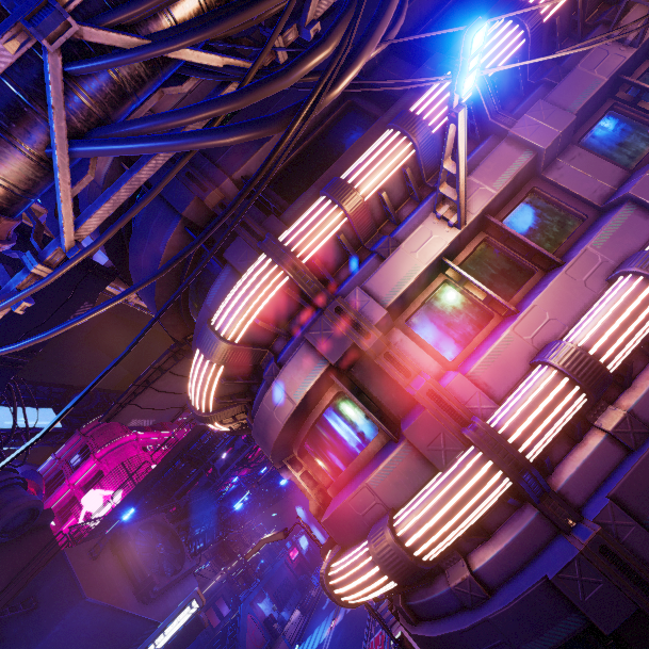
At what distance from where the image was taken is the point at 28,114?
3974mm

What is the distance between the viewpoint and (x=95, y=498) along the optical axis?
148 ft

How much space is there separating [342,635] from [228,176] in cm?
2526

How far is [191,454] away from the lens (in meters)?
33.8

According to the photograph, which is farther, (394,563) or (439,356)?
(439,356)

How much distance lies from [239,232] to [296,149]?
298cm

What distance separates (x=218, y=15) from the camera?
388cm

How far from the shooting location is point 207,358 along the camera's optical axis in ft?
21.6

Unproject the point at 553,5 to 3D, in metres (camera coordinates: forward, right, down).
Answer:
(6.63, 4.49, -6.25)

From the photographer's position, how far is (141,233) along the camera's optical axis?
26.6 feet

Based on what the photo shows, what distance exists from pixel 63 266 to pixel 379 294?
4.69m

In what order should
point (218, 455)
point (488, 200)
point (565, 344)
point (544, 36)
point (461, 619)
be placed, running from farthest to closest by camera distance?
point (218, 455)
point (544, 36)
point (488, 200)
point (461, 619)
point (565, 344)

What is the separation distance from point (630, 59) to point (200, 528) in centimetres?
3623

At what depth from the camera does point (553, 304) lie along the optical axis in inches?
218

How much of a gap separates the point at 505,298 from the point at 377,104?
5.43 metres

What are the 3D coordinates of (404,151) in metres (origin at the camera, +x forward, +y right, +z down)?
(6.38, 1.50, -3.25)

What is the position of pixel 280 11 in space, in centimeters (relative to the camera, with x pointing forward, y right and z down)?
(549, -72, -512)

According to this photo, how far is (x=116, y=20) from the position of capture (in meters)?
3.78

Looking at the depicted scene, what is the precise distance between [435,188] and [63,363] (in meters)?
96.8

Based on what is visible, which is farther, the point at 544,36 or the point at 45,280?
the point at 544,36

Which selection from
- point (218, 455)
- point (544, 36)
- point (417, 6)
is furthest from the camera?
point (218, 455)

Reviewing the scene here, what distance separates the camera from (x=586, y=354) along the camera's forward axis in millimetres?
4684

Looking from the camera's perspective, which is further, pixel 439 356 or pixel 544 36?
pixel 544 36
